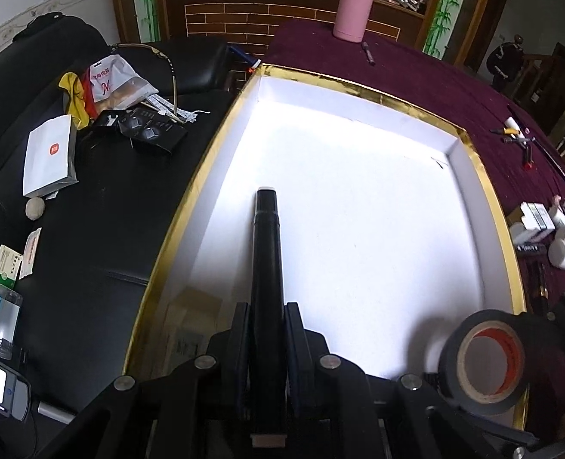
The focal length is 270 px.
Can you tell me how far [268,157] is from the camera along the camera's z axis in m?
0.202

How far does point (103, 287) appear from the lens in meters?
0.456

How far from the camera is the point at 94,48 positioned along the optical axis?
0.716m

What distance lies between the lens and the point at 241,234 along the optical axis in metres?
0.163

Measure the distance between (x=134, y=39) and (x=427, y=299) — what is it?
165.8 centimetres

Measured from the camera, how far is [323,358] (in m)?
0.078

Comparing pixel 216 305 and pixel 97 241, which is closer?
pixel 216 305

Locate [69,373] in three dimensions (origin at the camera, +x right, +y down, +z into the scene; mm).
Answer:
(-428, 289, 342)

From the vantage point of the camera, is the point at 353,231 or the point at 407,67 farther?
the point at 407,67

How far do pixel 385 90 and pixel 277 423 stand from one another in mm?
404

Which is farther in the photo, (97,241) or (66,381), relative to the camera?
(97,241)

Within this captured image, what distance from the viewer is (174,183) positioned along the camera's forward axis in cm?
61.5

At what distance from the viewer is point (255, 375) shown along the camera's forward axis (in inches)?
3.75

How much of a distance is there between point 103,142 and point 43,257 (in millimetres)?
419

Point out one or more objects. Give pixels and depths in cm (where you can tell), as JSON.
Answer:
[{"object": "white paper bag", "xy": [50, 161], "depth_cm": 50.1}, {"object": "black sofa", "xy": [96, 254], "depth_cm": 49.1}, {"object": "pink tumbler", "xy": [353, 13]}]

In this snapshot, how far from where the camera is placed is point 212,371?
72 millimetres

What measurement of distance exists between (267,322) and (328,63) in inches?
15.45

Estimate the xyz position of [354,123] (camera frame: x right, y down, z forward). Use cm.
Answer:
(7.4, -10.8, 24.7)
